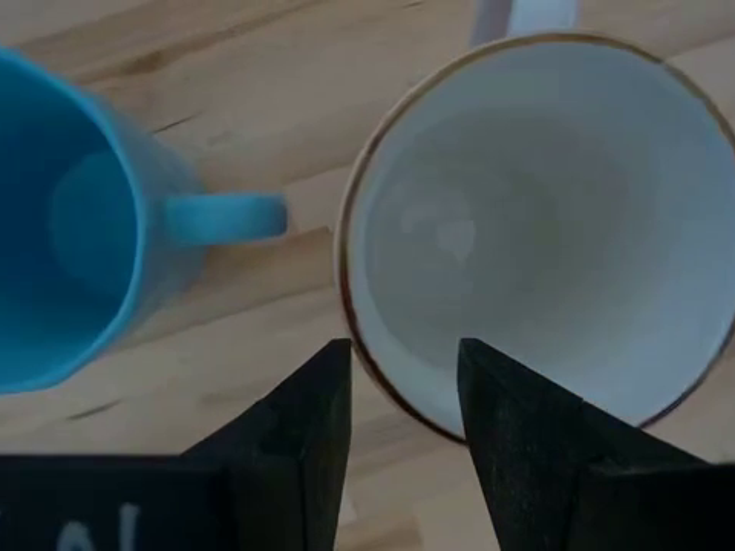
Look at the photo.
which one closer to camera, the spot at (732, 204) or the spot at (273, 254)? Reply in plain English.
The spot at (732, 204) is in front.
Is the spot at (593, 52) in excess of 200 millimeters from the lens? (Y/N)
N
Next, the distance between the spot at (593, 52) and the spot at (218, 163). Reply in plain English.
My estimate is 157 millimeters.
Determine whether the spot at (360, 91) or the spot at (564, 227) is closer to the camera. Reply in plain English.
The spot at (564, 227) is closer.
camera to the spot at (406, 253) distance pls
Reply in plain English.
That's 193 millimeters.
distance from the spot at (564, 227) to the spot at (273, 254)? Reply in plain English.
approx 122 millimeters
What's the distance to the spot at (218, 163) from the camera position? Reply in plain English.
The depth is 217 millimeters.
